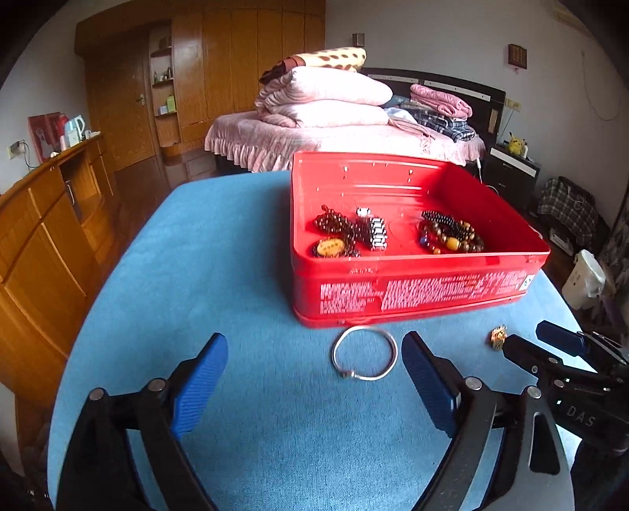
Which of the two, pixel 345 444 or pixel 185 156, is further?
pixel 185 156

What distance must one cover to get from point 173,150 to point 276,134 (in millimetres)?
2436

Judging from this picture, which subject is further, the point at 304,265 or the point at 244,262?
the point at 244,262

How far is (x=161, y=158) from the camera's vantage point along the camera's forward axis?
8.744ft

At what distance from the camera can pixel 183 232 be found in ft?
0.911

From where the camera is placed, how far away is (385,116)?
3.891 ft

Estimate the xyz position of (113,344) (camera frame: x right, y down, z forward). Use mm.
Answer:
(-182, 70, 154)

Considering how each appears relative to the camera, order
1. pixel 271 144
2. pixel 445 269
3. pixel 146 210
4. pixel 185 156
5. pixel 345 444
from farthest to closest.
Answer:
pixel 185 156 → pixel 146 210 → pixel 271 144 → pixel 445 269 → pixel 345 444

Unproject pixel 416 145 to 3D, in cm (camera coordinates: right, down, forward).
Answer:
(55.6, -66.9, 111.7)

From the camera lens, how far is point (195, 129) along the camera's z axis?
8.230 feet

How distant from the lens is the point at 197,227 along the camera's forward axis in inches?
11.25

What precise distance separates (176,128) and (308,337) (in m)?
3.506

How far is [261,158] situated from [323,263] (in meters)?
1.193

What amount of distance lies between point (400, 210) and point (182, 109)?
326.2 cm

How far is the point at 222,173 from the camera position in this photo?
2.006 metres

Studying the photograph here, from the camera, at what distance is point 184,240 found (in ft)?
0.869

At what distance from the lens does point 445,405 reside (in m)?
0.063

